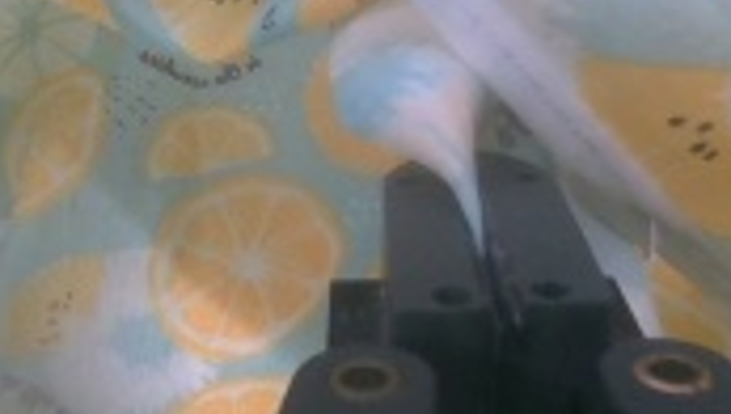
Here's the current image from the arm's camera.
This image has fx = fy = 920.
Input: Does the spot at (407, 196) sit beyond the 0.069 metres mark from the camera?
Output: yes
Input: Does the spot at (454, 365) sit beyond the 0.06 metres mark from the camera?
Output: yes
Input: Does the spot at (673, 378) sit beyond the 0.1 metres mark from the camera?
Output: no
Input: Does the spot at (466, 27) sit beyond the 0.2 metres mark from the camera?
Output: no
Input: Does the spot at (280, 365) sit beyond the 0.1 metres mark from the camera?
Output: yes
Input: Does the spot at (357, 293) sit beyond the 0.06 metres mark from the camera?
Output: yes
